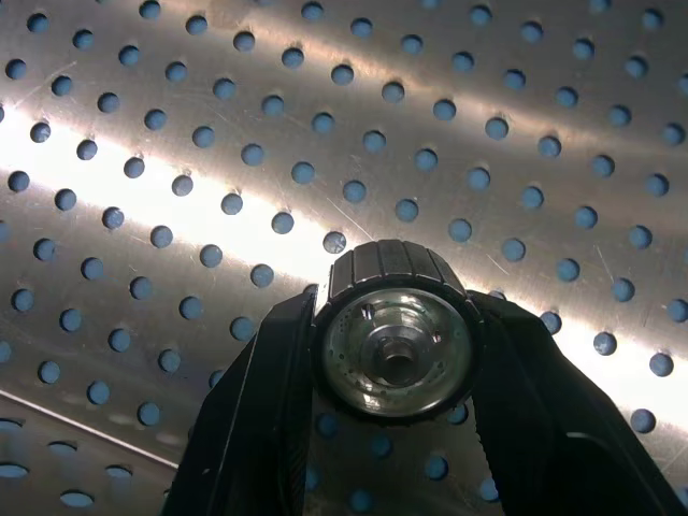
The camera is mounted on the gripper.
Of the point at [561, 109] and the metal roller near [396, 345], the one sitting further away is the point at [561, 109].
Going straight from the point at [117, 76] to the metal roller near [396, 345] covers 123 millimeters.
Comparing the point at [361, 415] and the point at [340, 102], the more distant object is the point at [340, 102].
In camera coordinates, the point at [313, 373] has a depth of 84 millimeters.
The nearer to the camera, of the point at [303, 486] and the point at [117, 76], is the point at [303, 486].
